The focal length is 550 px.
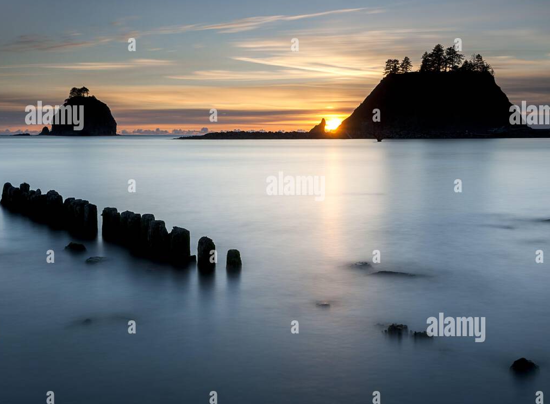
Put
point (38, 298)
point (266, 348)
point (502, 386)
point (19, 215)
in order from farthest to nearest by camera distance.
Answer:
point (19, 215)
point (38, 298)
point (266, 348)
point (502, 386)

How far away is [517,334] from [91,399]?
7.04 meters

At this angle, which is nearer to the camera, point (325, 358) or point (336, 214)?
point (325, 358)

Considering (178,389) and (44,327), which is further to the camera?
(44,327)

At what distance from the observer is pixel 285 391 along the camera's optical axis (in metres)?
7.61

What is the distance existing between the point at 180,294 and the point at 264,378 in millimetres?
4482

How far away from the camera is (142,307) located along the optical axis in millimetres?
11393

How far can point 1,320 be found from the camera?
10.8 m

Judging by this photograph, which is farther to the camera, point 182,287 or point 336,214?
point 336,214

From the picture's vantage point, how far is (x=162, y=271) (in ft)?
45.2

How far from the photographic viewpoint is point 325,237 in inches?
763

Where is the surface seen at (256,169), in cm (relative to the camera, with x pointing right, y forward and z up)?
(-199, 5944, 345)

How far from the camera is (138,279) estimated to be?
13177 mm

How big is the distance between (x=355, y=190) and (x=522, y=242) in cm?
1902

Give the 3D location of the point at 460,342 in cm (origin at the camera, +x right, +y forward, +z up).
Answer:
(313, 919, -238)

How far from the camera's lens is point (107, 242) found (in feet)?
57.0

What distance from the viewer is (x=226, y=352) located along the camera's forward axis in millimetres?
9134

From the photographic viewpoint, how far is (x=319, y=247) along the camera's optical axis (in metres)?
17.6

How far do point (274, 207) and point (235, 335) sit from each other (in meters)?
17.4

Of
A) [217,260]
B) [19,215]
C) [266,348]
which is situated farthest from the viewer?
[19,215]

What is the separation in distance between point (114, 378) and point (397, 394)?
4.06m

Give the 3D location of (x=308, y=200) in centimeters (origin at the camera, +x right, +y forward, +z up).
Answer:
(181, 2988, 10)

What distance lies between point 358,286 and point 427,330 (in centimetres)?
302
